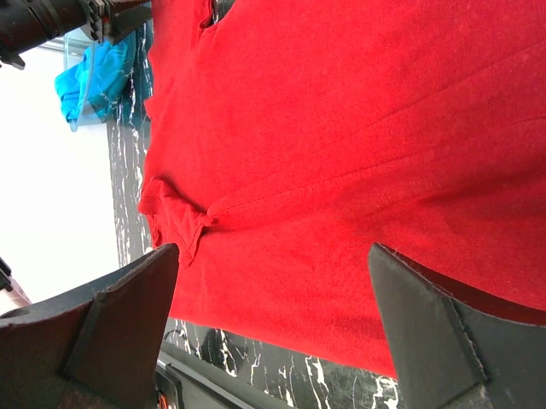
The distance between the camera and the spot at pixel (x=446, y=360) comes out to 8.2 centimeters.
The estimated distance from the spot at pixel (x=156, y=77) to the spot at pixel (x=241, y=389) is 44.5 centimeters.
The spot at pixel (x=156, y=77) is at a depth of 50.3 centimeters.
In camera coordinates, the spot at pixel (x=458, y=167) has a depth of 16.4 centimeters.
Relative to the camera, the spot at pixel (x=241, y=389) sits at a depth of 36.1 centimeters.
